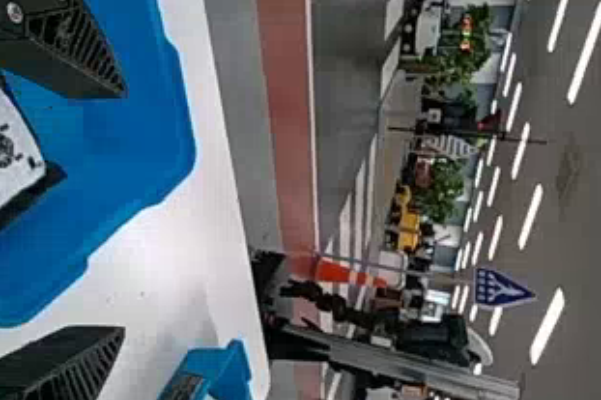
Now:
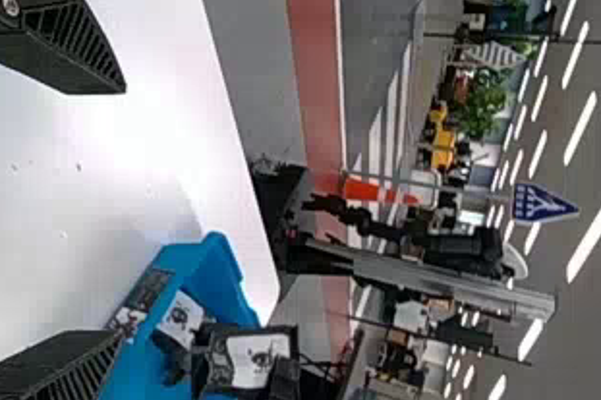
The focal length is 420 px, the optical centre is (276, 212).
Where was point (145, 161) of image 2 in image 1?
[184, 282]
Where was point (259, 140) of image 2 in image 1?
hidden
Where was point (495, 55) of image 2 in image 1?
[451, 146]
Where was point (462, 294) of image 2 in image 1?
[433, 381]
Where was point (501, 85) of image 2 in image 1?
[459, 173]
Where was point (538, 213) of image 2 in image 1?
[498, 298]
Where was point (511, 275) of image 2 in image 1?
[477, 361]
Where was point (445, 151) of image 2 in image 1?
[410, 234]
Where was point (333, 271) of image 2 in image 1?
[310, 357]
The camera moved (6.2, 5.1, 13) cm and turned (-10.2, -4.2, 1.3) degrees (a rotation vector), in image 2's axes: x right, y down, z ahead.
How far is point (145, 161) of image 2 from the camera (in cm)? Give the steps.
Match in image 1: (184, 282)
Lens distortion: small
With the camera's turn undone = (184, 282) rotated by (10.2, 4.2, -1.3) degrees = (218, 208)
Parallax in x = 218 - 145 = 73 px
Pixels from centre = 218 - 276 = -58 px
Depth = (focal length × move right - pixels from centre × move ahead) / parallax = (420 × 6.2 - (-58) × 13) / 73 = (2604 - (-754)) / 73 = 3358 / 73 = 46.0 cm
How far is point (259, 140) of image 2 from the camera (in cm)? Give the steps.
Match in image 1: hidden, so can't triangulate
Depth ≈ 240.1 cm
